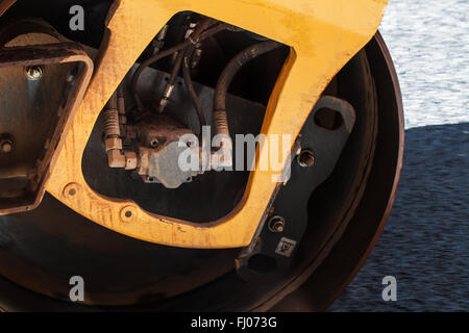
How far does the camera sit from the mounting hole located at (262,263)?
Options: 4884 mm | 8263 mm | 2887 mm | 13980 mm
2887 mm
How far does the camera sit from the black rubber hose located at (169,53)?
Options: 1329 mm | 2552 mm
2552 mm
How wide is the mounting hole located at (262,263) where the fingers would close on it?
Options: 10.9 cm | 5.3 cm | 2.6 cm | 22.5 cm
5.3 cm
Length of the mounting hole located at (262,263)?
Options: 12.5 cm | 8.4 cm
8.4 cm
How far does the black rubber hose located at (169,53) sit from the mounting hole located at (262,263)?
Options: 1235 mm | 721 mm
721 mm
